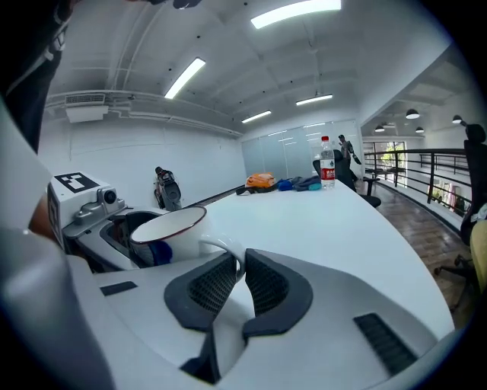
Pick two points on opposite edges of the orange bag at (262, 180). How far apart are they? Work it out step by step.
Actual size ≈ 15.4 cm
Opposite edges: (246, 180), (275, 180)
Apparent size = 275 − 246 = 29 px
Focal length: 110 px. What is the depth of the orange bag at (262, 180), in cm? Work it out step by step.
Distance from the camera = focal length × actual size / apparent size = 110 × 15.4 / 29 = 58.4 cm
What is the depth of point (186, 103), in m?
3.08
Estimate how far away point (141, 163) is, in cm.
252.7
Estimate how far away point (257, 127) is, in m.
5.17
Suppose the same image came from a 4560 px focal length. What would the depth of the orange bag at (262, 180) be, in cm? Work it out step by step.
Distance from the camera = focal length × actual size / apparent size = 4560 × 15.4 / 29 = 2421.5 cm
